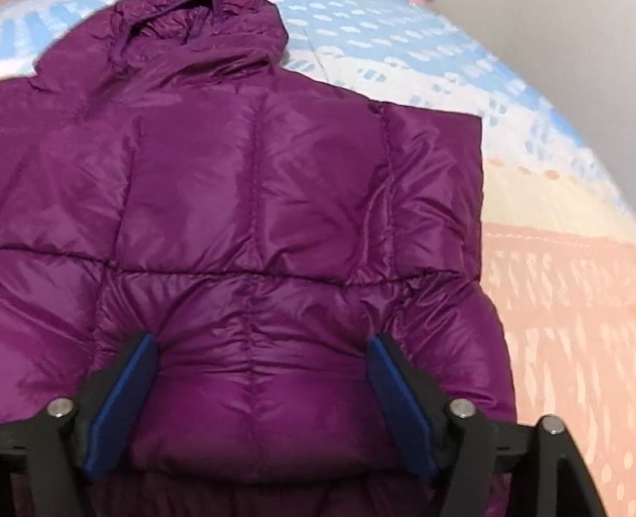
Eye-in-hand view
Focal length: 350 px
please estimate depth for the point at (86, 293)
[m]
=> 0.100m from the camera.
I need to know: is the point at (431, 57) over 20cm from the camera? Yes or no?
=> Yes.
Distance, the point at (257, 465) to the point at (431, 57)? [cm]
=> ~47.4cm
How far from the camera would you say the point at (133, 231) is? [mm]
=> It's about 114mm away.
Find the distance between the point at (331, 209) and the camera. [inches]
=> Roughly 5.1in.
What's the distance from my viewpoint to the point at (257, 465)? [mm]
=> It's about 85mm away.
